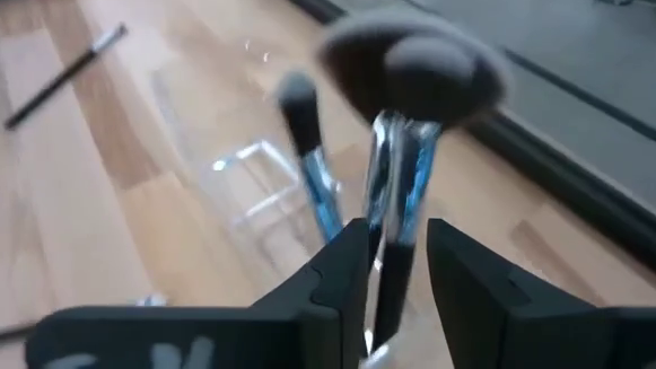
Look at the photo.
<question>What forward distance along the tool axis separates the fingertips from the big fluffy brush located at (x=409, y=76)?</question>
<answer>The forward distance from the fingertips along the gripper's pointing direction to the big fluffy brush located at (x=409, y=76) is 0.8 inches.</answer>
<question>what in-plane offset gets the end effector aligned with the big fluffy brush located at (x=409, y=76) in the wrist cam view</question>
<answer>The in-plane displacement between the gripper axis and the big fluffy brush located at (x=409, y=76) amounts to 0.1 inches to the right and 1.7 inches up.</answer>
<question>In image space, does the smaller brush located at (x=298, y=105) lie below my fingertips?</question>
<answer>No.</answer>
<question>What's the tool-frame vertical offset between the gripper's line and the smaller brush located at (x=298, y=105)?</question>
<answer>In the gripper frame, the vertical correction needed to align with the smaller brush located at (x=298, y=105) is 1.3 inches up.</answer>
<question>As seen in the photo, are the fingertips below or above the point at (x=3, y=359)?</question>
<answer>In the photo, the fingertips are above the point at (x=3, y=359).</answer>
